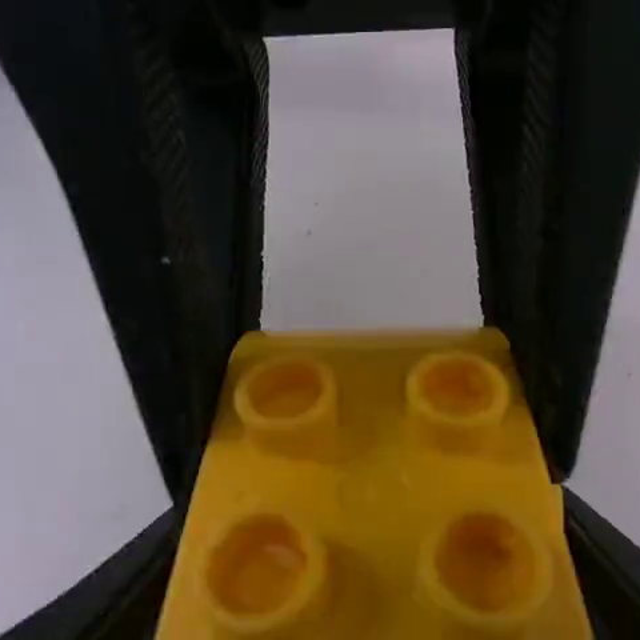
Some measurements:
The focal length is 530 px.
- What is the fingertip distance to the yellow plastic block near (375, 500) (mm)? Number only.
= 48
